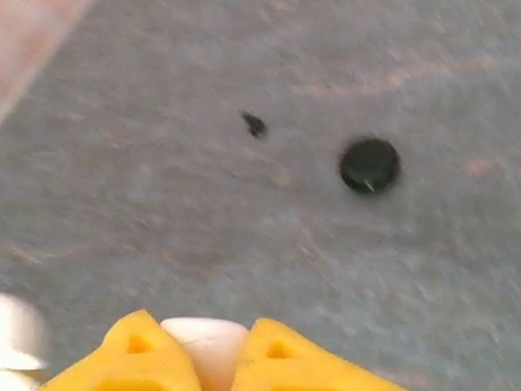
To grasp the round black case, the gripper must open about 1.9 inches.
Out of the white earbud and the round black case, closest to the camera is the white earbud.
